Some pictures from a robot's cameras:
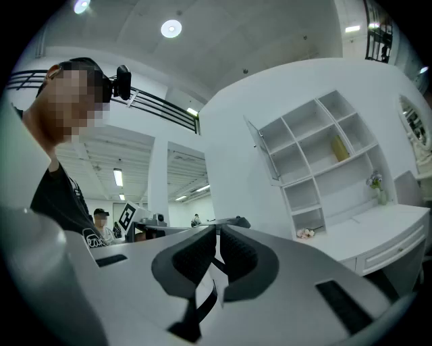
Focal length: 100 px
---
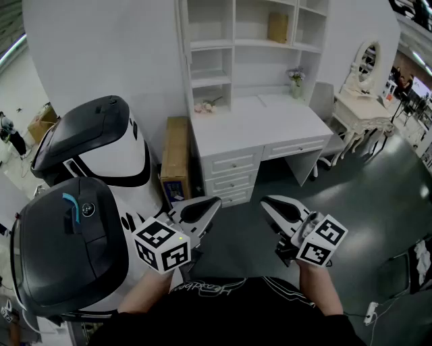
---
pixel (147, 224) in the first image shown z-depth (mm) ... 175
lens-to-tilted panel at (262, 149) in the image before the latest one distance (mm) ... 789
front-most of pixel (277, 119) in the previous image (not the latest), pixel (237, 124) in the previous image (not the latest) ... pixel (277, 119) in the previous image (not the latest)
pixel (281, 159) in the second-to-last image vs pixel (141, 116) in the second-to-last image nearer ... pixel (281, 159) in the second-to-last image
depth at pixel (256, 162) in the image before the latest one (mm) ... 1304
